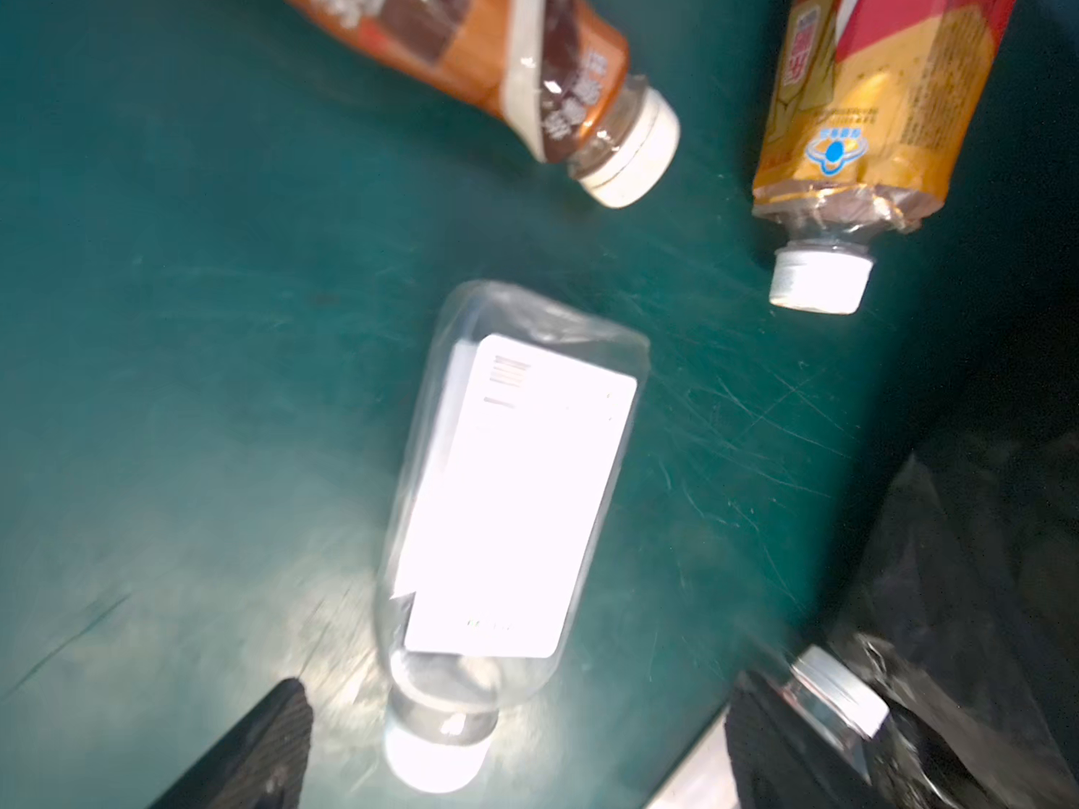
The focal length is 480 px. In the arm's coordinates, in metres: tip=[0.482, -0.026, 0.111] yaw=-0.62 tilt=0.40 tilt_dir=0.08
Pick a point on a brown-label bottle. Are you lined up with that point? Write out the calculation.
Brown-label bottle: at (470, 37)
Going straight down, the gripper lands at: (453, 547)
Offset right in the image ~ 0.005 m
Offset up in the image ~ 0.125 m
Image right, in the arm's axes = (cos(yaw), sin(yaw)) = (cos(-0.62), sin(-0.62)) = (0.814, -0.581)
Image up, in the arm's axes = (-sin(yaw), cos(yaw)) = (0.581, 0.814)
Move = offset right * image right + offset up * image up = 0.005 * (0.814, -0.581) + 0.125 * (0.581, 0.814) = (0.077, 0.099) m
New position = tip + move = (0.482, -0.026) + (0.077, 0.099) = (0.559, 0.073) m
Length of the move = sqrt(0.077**2 + 0.099**2) = 0.125 m
Lined up (within 0.02 m)? 0.125 >= 0.02, so no
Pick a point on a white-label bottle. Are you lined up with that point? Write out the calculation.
White-label bottle: at (507, 498)
Going straight down, the gripper lands at: (453, 547)
Offset right in the image ~ 0.017 m
Offset up in the image ~ 0.013 m
Image right, in the arm's axes = (cos(yaw), sin(yaw)) = (cos(-0.62), sin(-0.62)) = (0.814, -0.581)
Image up, in the arm's axes = (-sin(yaw), cos(yaw)) = (0.581, 0.814)
Move = offset right * image right + offset up * image up = 0.017 * (0.814, -0.581) + 0.013 * (0.581, 0.814) = (0.021, 0.001) m
New position = tip + move = (0.482, -0.026) + (0.021, 0.001) = (0.503, -0.025) m
Length of the move = sqrt(0.021**2 + 0.001**2) = 0.021 m
Lined up (within 0.02 m)? 0.021 >= 0.02, so no
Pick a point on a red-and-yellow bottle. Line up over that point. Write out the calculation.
Red-and-yellow bottle: at (883, 77)
Going straight down, the gripper lands at: (453, 547)
Offset right in the image ~ 0.132 m
Offset up in the image ~ 0.130 m
Image right, in the arm's axes = (cos(yaw), sin(yaw)) = (cos(-0.62), sin(-0.62)) = (0.814, -0.581)
Image up, in the arm's axes = (-sin(yaw), cos(yaw)) = (0.581, 0.814)
Move = offset right * image right + offset up * image up = 0.132 * (0.814, -0.581) + 0.130 * (0.581, 0.814) = (0.183, 0.029) m
New position = tip + move = (0.482, -0.026) + (0.183, 0.029) = (0.665, 0.003) m
Length of the move = sqrt(0.183**2 + 0.029**2) = 0.185 m
Already lined up (within 0.02 m)? 0.185 >= 0.02, so no
